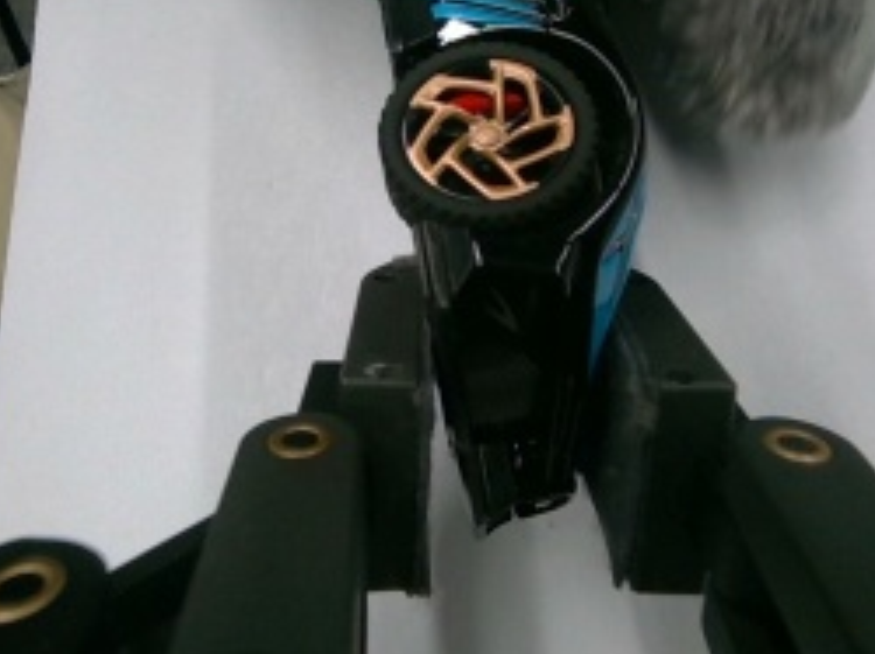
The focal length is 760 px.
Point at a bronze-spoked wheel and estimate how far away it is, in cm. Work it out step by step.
Location: (491, 113)
Opposite edges: (383, 134), (596, 134)
Apparent size = 596 - 383 = 213 px
True size ≈ 2.0 cm
Depth = focal length * true size / apparent size = 760 * 2.0 / 213 = 7.1 cm
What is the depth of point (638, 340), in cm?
7.6
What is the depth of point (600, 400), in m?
0.083
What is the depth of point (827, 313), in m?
0.136
